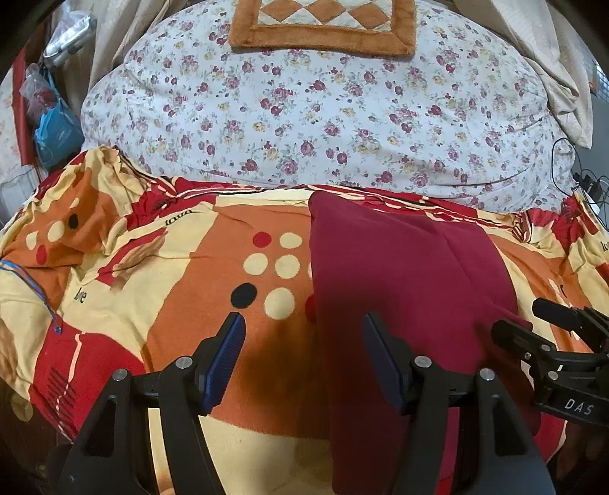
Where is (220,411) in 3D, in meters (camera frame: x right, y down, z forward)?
(-0.066, 0.123, 0.146)

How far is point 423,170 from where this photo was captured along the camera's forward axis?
0.390 m

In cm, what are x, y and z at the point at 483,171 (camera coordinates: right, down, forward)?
(38.7, -18.1, 37.3)

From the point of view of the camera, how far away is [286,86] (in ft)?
1.232

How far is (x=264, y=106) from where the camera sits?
1.279ft

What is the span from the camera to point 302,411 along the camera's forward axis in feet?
0.491

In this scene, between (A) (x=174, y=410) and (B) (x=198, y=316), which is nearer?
(A) (x=174, y=410)

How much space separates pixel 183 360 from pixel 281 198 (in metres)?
0.356

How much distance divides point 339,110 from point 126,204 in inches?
18.04

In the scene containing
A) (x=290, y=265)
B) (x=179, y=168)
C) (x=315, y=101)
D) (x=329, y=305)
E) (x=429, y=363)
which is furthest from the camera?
(x=179, y=168)

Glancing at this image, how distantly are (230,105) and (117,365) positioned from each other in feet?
1.589

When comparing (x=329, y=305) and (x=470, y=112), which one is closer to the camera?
(x=329, y=305)

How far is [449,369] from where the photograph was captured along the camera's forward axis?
118 millimetres

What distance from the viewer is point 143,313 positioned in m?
0.199

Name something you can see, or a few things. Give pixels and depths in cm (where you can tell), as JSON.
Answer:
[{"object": "orange bordered mat", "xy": [324, 34]}, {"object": "dark red garment", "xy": [400, 274], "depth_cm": 16.5}, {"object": "patterned bedsheet", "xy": [190, 266], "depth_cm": 25.8}, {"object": "floral quilt", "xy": [324, 114], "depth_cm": 38.7}]

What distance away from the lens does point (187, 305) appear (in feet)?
0.709

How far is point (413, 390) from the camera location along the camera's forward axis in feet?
0.206

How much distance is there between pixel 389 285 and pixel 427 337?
0.154 feet
